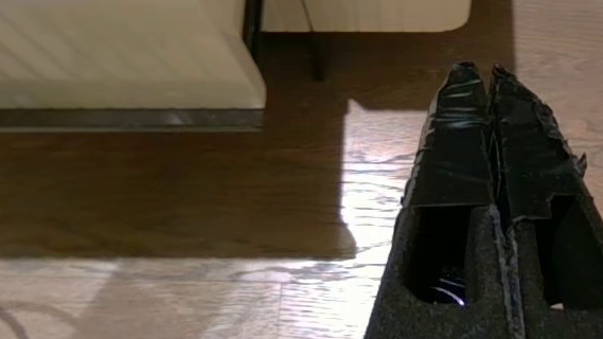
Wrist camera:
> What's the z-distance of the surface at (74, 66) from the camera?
roughly 41.6 cm
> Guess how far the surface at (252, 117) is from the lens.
roughly 47.0 cm
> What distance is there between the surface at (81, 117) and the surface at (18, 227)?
roughly 31.5 cm
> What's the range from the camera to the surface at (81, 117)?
roughly 48.0 cm
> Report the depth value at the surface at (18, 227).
roughly 74.8 cm
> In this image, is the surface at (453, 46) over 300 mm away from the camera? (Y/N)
Y
